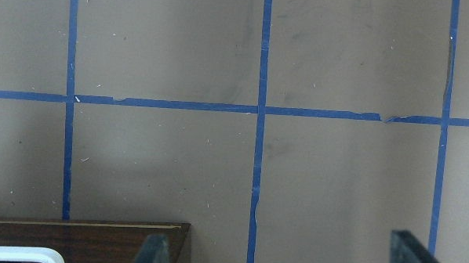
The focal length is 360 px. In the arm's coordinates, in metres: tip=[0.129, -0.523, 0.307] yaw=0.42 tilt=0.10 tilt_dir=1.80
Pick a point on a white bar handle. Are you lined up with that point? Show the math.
White bar handle: pixel (46, 256)
Going straight down, the gripper lands at: (256, 152)
Gap right in the picture ≈ -0.184 m
Gap up in the picture ≈ -0.064 m
Picture right, in the arm's axes = (cos(yaw), sin(yaw)) = (cos(0.42), sin(0.42)) = (0.913, 0.408)
Picture up, in the arm's axes = (-sin(yaw), cos(yaw)) = (-0.408, 0.913)
Move = gap right × picture right + gap up × picture up = -0.184 × (0.913, 0.408) + (-0.064) × (-0.408, 0.913) = (-0.142, -0.134) m
New position = tip + move = (0.129, -0.523) + (-0.142, -0.134) = (-0.013, -0.657) m
Length of the move = √((-0.142)² + (-0.134)²) = 0.195 m
Lined up (within 0.02 m)? 0.195 ≥ 0.02, so no
